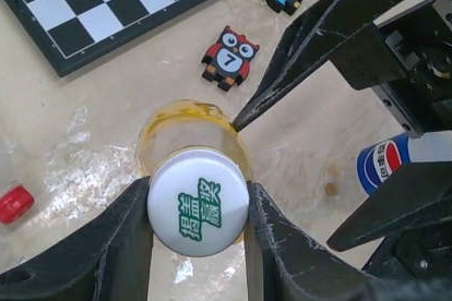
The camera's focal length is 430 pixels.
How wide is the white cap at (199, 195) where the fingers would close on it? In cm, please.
2.9 centimeters
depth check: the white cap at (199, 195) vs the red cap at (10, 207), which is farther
The red cap
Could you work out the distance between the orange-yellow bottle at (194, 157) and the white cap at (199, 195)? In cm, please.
1.1 centimeters
